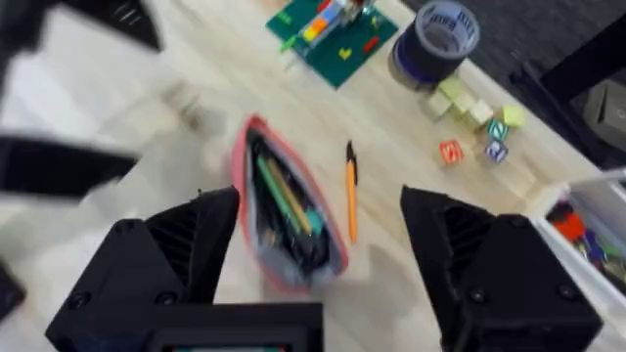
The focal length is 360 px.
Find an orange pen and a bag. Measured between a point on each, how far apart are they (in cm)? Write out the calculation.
Orange pen: at (351, 192), depth ≈ 51.6 cm
Bag: at (285, 225), depth ≈ 47.1 cm
Gap across the image ≈ 10.1 cm
Depth gap = 51.6 - 47.1 = 4.5 cm
Total distance = √(gap across the image² + depth gap²) = √(10.1² + 4.5²) = 11.1 cm
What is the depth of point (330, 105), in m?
0.559
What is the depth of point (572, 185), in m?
0.490
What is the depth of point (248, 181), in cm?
43.3
